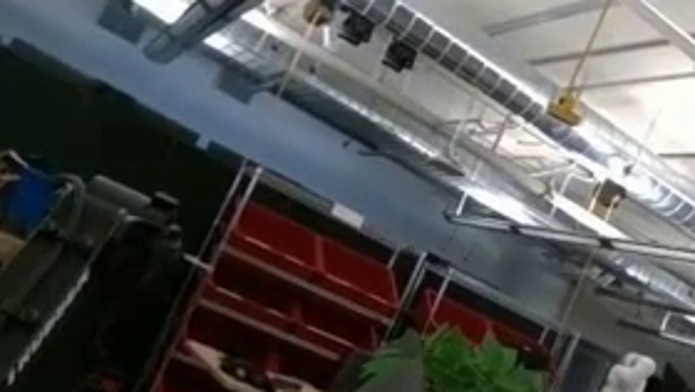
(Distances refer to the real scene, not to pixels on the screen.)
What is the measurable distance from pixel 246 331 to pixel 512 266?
7.007 feet

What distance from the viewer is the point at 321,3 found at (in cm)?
505.0

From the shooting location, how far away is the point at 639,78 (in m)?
4.367

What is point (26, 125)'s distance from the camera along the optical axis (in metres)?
4.534

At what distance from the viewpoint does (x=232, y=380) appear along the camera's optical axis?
332.8cm

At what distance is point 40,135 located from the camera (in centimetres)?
454.6

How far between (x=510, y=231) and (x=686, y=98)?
69.00 inches

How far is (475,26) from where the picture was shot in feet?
15.470

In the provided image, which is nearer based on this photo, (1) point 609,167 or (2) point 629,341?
(1) point 609,167

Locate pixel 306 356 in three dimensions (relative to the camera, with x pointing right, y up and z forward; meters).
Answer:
(-0.207, -0.872, 4.391)

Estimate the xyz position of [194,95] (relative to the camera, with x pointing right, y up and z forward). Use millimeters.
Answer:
(-910, 606, 5201)

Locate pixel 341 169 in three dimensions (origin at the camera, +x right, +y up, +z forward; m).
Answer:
(-0.018, 0.163, 5.397)

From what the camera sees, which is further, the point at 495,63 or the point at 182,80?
the point at 182,80

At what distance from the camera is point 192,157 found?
15.660 feet

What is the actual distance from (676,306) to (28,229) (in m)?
4.361

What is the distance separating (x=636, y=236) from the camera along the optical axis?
5426 millimetres

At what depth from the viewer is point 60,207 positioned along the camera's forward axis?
540mm

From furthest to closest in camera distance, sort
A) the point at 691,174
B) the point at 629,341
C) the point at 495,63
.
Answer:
1. the point at 629,341
2. the point at 691,174
3. the point at 495,63

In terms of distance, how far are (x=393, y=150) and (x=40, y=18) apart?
7.274ft

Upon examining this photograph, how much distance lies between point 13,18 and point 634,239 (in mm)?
4032

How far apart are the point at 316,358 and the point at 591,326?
226.1 cm

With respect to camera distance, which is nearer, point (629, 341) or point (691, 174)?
point (691, 174)

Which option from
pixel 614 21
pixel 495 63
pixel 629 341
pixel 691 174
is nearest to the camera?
pixel 614 21
